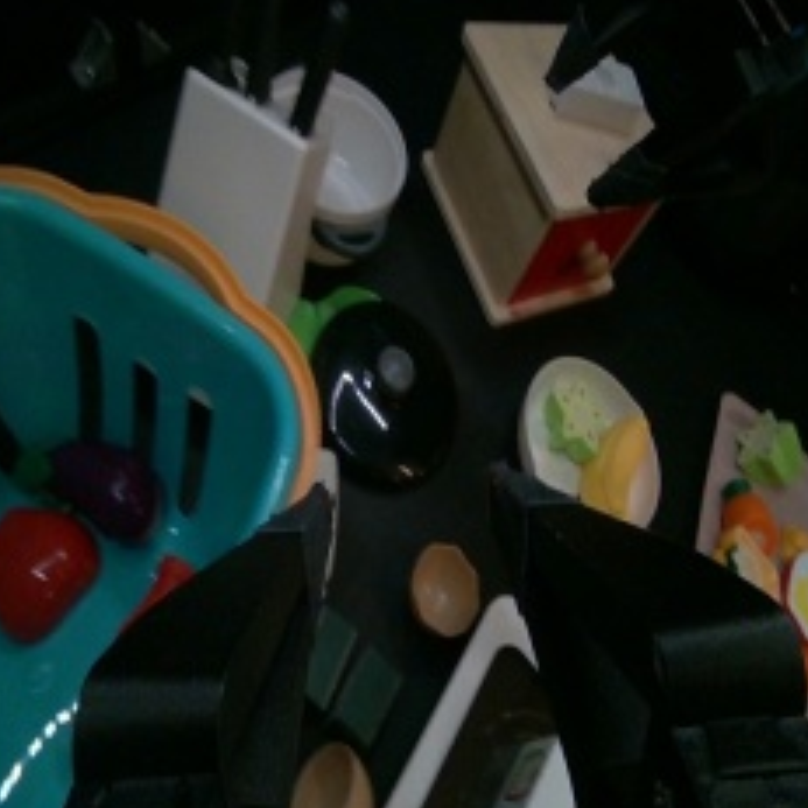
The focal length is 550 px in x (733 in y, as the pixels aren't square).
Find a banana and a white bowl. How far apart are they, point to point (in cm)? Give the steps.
Banana: pixel (606, 480), depth ~ 39.3 cm
White bowl: pixel (554, 466), depth ~ 41.0 cm
Gap in the image plane ~ 3.4 cm
Depth gap = 41.0 - 39.3 = 1.7 cm
Distance = sqrt(gap in the image plane**2 + depth gap**2) = sqrt(3.4**2 + 1.7**2) = 3.8 cm
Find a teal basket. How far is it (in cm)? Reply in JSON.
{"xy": [61, 330], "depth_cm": 25.9}
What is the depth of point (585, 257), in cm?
45.3
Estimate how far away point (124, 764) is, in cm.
6.9
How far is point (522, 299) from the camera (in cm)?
46.1
